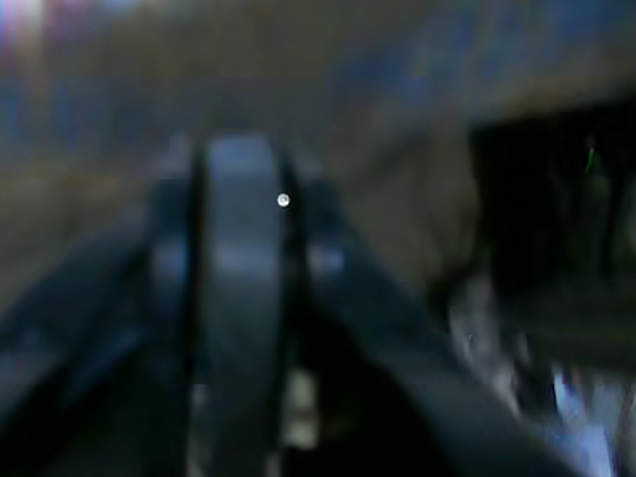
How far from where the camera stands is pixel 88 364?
8.0 cm

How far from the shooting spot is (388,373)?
0.079 m

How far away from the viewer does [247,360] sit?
9.4 centimetres

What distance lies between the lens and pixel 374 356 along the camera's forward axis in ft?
0.266

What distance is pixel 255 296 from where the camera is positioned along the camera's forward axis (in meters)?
0.093

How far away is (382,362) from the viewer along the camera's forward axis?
0.081 m
